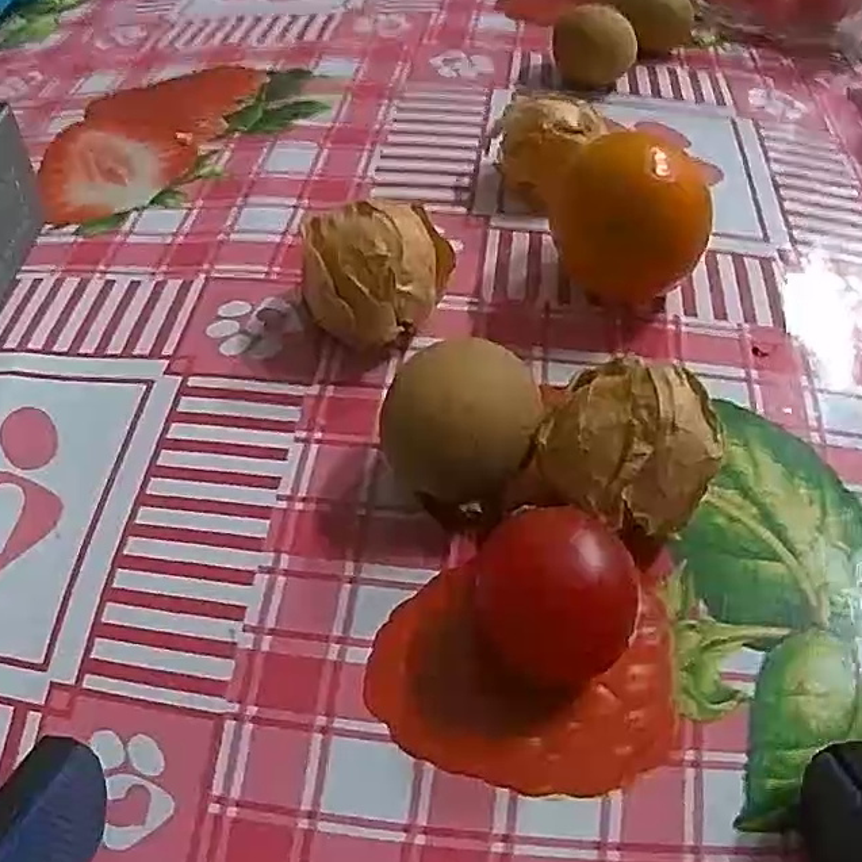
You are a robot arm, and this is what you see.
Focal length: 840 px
Which way should someone move the orange located at x=631, y=213 so it appears centred left-to-right in the photo, with the camera unchanged? Return JSON.

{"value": "left"}

In the image, should the orange located at x=631, y=213 move up or down to reach the cherry tomato located at x=556, y=592? Return JSON.

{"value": "down"}

is the cherry tomato located at x=556, y=592 too wide for a gripper opening of 1 cm? Return JSON.

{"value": true}

